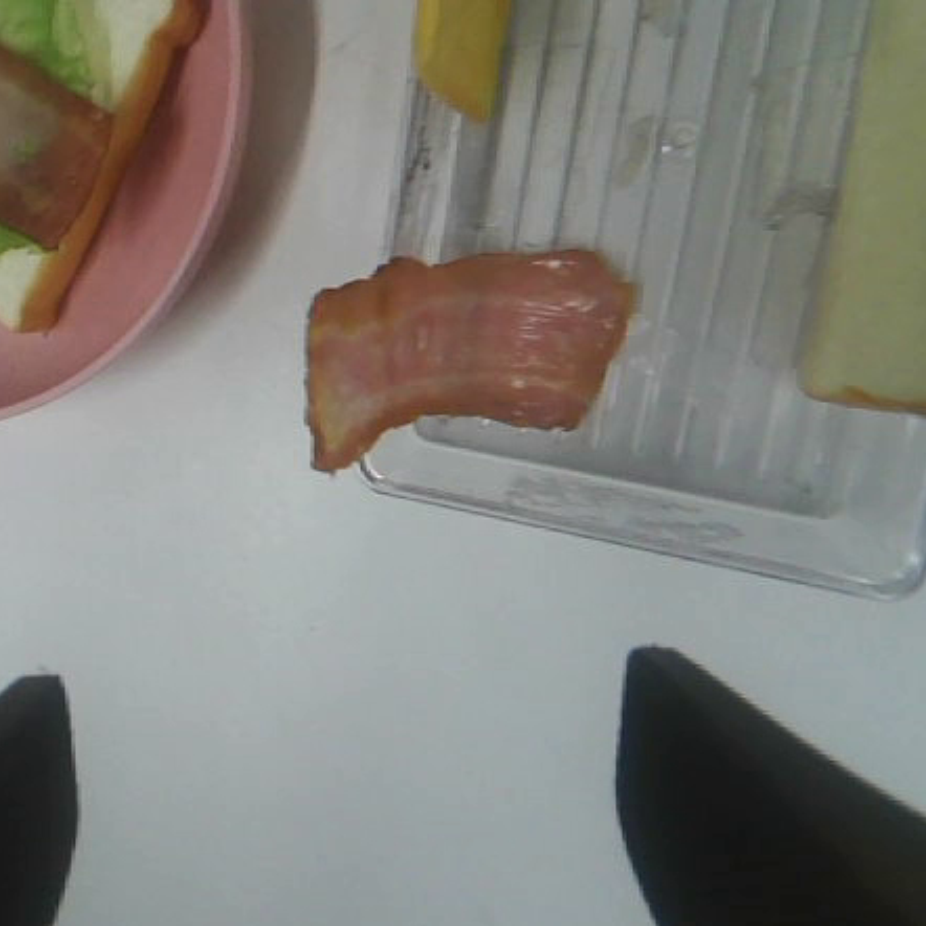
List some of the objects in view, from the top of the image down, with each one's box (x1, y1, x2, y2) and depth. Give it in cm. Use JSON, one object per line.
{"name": "yellow object", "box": [415, 0, 511, 122], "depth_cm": 25.7}
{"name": "bacon slice", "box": [308, 249, 633, 471], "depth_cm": 28.4}

